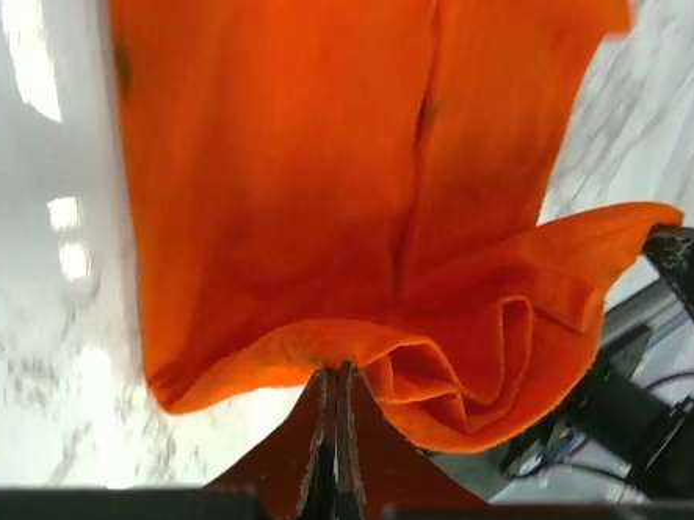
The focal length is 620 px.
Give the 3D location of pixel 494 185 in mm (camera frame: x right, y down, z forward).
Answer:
(66, -33, 277)

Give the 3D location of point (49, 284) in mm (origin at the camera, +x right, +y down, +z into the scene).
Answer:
(-81, 7, 167)

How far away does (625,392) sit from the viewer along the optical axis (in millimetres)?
480

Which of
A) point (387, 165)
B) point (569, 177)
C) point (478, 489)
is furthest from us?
point (478, 489)

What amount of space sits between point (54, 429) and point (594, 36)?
263 millimetres

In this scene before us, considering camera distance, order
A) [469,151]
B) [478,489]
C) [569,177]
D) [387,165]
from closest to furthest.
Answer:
[387,165]
[469,151]
[569,177]
[478,489]

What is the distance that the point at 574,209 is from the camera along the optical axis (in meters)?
0.362

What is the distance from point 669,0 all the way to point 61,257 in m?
0.320

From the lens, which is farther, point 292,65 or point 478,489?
point 478,489

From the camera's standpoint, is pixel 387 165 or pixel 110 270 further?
pixel 387 165

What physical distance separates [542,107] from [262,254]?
147 mm

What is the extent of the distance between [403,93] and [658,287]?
429mm

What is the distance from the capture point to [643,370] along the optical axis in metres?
0.625

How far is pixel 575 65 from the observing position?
274mm

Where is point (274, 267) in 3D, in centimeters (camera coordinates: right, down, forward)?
(-2.5, 0.3, 21.2)

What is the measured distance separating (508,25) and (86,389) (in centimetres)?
19.6

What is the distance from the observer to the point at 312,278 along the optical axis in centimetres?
22.4

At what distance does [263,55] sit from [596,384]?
419 mm

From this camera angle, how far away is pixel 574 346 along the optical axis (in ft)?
0.755

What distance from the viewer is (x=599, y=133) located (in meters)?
0.339

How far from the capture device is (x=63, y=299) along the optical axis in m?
0.172

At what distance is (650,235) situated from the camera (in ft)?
0.845

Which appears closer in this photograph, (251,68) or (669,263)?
(251,68)
